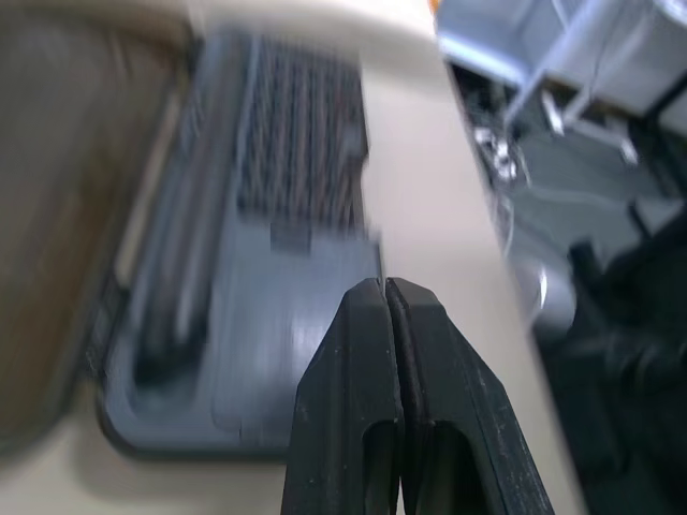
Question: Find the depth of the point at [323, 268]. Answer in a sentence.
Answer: The point at [323, 268] appears at a camera distance of 15.0 centimeters.

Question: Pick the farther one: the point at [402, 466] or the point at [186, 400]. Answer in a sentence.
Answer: Measured from the camera, the farther of the point at [402, 466] and the point at [186, 400] is the point at [186, 400].

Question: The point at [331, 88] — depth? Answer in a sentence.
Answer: By my estimate, the point at [331, 88] is 20.9 centimeters from the camera.

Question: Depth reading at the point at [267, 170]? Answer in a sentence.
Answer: Seen from the camera, the point at [267, 170] lies at a depth of 16.6 centimeters.

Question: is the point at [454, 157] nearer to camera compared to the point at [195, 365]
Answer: No

